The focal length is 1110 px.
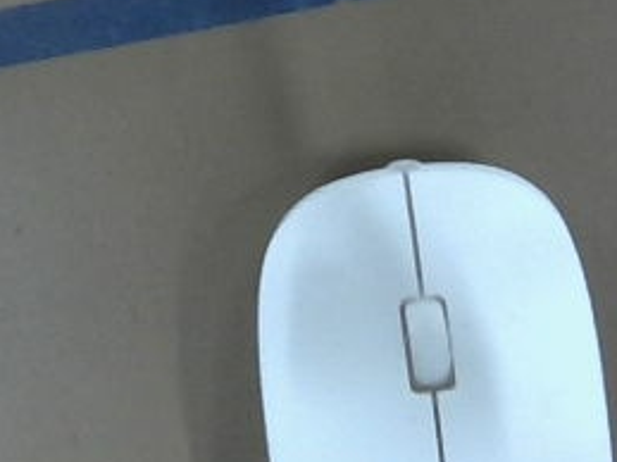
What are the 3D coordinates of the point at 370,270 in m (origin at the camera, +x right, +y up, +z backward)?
(0.010, -0.006, -0.185)

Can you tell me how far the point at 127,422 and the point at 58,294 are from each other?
0.028 metres

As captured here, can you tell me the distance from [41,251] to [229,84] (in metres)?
0.046

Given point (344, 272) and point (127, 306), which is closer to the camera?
point (344, 272)

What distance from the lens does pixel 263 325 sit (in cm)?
18.8

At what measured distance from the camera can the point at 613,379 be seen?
210mm

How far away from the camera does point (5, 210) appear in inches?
7.92

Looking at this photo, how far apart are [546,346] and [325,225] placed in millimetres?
42

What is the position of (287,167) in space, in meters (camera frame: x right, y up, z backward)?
(-0.004, 0.011, -0.198)

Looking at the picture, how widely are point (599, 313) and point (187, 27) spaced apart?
9.1 cm

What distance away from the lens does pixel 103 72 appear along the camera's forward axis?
0.632 ft

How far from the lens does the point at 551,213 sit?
0.603 ft

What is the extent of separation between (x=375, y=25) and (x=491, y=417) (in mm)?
69

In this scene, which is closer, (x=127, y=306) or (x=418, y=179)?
(x=418, y=179)

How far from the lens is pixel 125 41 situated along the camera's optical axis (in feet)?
0.626

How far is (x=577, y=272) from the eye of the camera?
0.184 meters

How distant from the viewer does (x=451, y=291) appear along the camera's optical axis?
0.603 feet

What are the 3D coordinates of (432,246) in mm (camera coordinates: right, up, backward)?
(20, -2, -184)

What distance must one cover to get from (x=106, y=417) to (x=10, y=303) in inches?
1.11

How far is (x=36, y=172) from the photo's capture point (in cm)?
19.9
